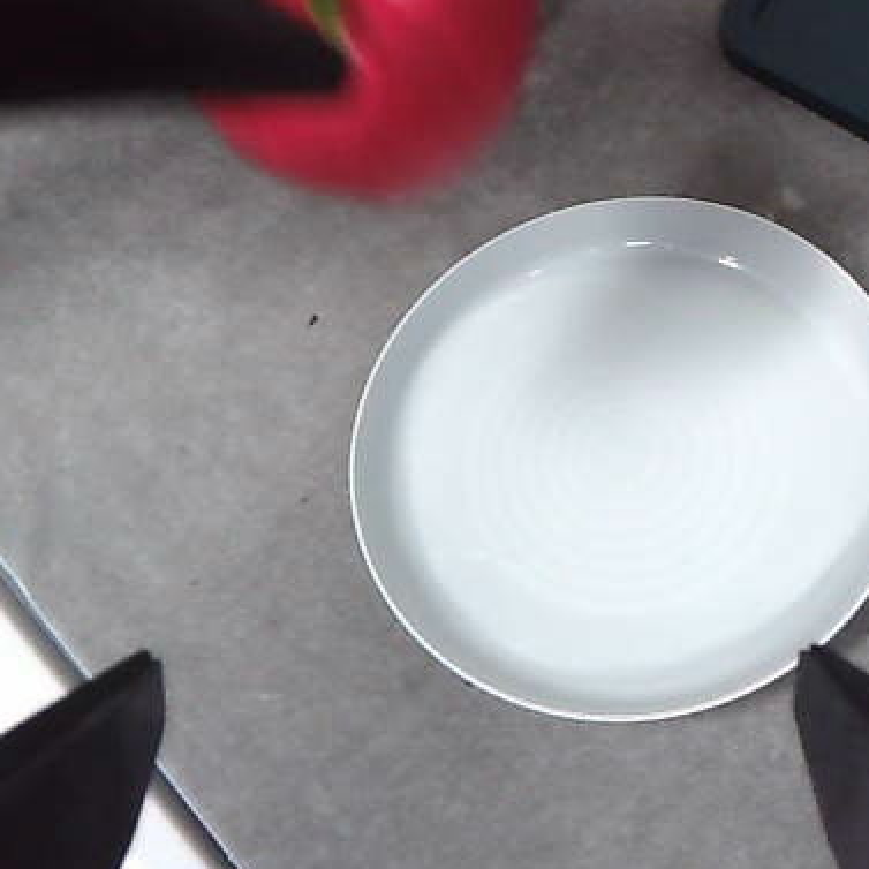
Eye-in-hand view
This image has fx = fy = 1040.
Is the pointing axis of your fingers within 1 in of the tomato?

no

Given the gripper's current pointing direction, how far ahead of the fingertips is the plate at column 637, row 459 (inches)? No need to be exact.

approx. 9 in

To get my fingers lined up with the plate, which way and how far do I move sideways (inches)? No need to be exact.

2 in right

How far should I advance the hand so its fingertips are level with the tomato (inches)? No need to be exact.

approx. 4 in

